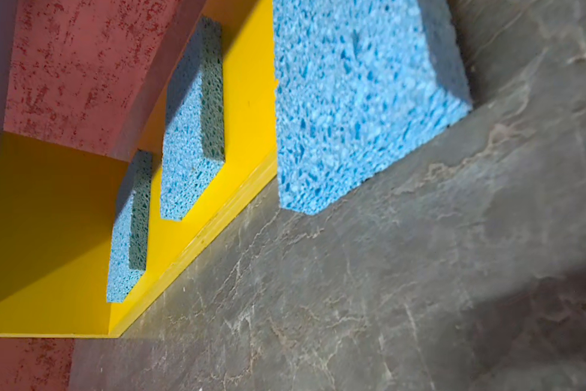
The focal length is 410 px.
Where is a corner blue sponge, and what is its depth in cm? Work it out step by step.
Position in the image: (132, 206)
Edge pixels: (124, 299), (138, 151)
Span in the image = √((138 − 124)² + (299 − 151)²) = 149 px
True span ≈ 12.9 cm
Depth = focal length × true span / span in the image = 410 × 12.9 / 149 = 35.5 cm
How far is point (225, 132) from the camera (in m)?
0.25
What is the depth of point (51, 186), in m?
0.43
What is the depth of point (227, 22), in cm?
28.4
